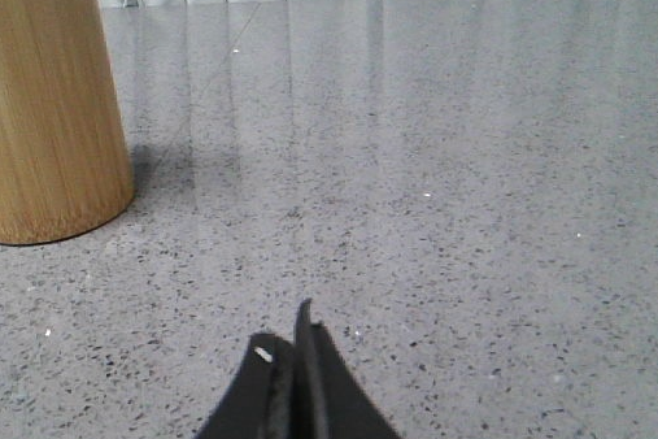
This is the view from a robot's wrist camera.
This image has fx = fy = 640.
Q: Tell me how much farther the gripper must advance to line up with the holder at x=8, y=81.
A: ~164 mm
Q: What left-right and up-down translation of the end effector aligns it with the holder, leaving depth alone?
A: 114 mm left; 26 mm up
